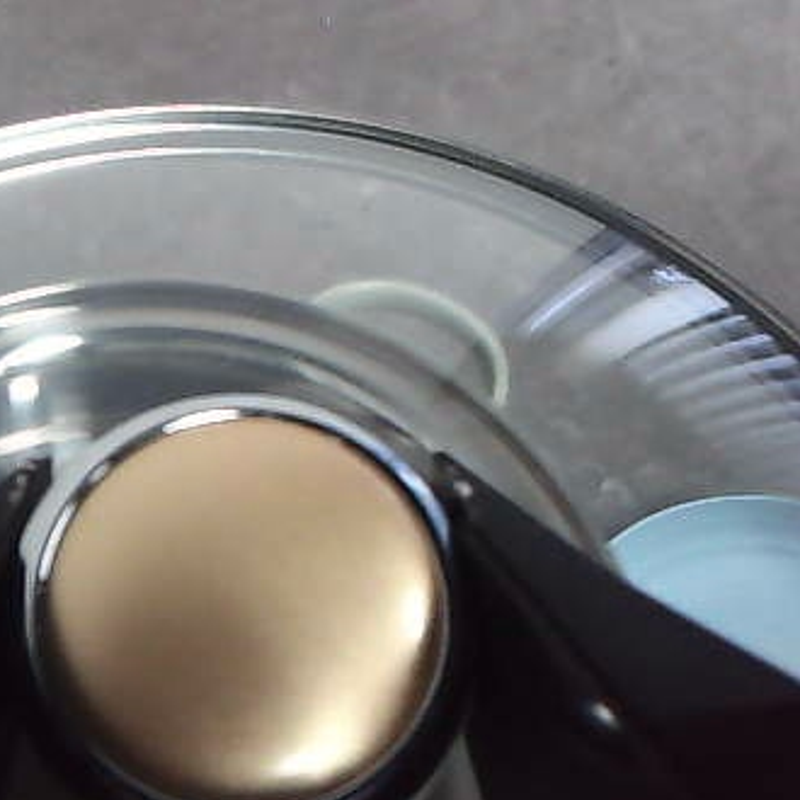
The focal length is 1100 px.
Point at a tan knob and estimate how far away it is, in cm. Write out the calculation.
Position in the image: (246, 614)
Opposite edges: (47, 614), (444, 614)
Apparent size = 444 − 47 = 397 px
Physical size ≈ 3.5 cm
Distance from the camera = focal length × physical size / apparent size = 1100 × 3.5 / 397 = 9.7 cm
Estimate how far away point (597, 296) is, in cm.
18.1
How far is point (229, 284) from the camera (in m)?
0.185
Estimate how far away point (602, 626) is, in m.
0.090
